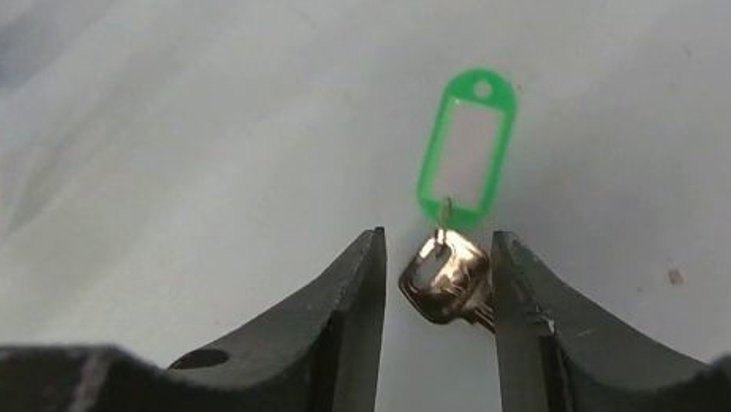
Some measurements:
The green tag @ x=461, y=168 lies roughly 4.0 cm from the fingertips.
